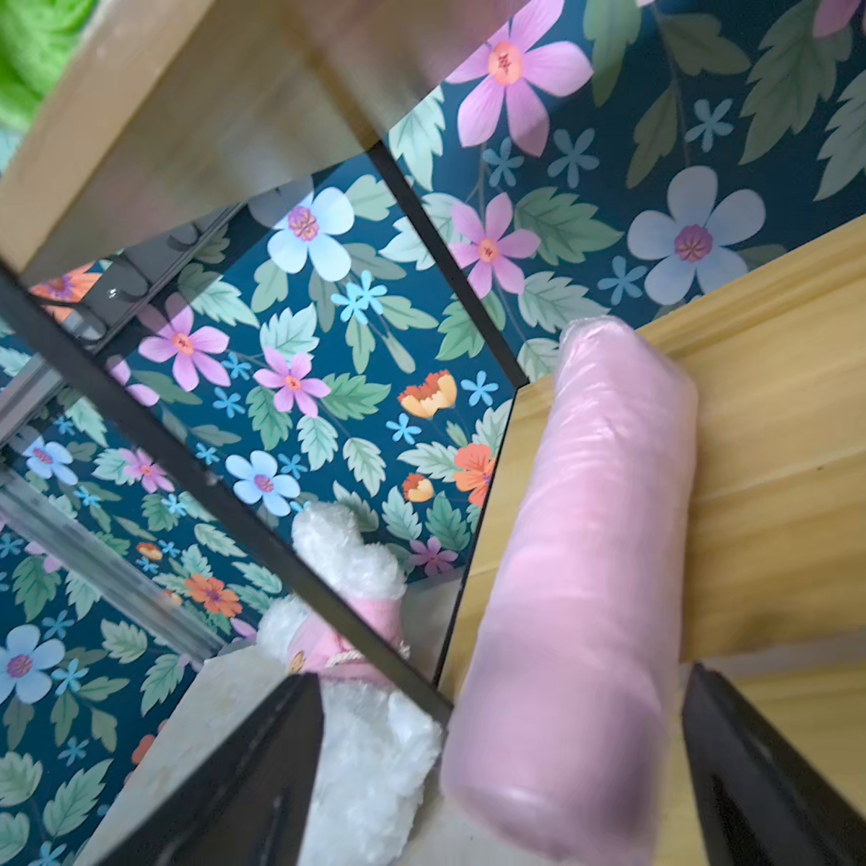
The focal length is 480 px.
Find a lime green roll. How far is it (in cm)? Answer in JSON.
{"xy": [1, 46], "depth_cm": 9.7}
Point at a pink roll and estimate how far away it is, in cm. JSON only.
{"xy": [598, 597], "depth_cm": 12.2}
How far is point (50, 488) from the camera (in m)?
0.642
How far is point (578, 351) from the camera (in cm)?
18.3
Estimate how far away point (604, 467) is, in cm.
14.6
